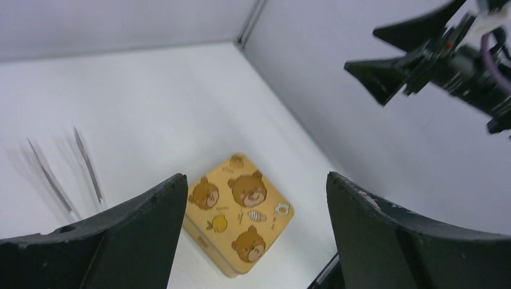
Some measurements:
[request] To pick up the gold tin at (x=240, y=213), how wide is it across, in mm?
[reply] About 184 mm, judging by the image.
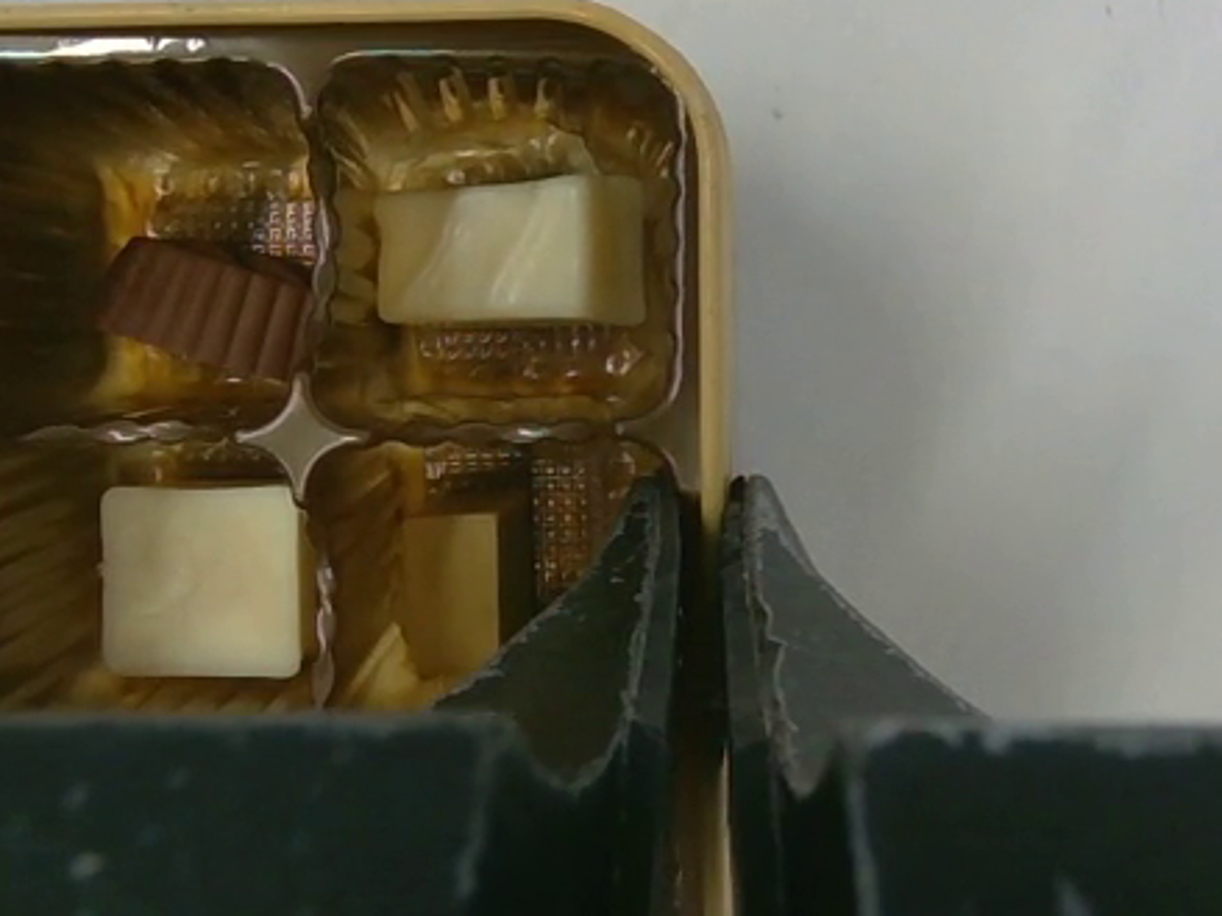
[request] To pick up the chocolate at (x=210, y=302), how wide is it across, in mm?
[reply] About 16 mm, judging by the image.
